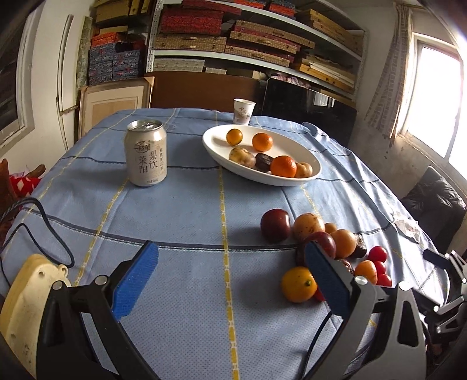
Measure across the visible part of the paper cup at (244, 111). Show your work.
Real size ~ 6.2 cm
Opposite edges: (233, 110), (252, 113)
Size in the image = sqrt((252 - 233)**2 + (113 - 110)**2) = 19 px
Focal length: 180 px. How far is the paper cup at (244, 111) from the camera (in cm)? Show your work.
Distance = focal length * real size / size in the image = 180 * 6.2 / 19 = 58.7 cm
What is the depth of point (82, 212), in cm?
18.6
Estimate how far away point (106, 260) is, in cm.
15.0
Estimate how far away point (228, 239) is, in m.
0.208
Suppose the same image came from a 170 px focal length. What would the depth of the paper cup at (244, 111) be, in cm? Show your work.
Distance = focal length * real size / size in the image = 170 * 6.2 / 19 = 55.5 cm
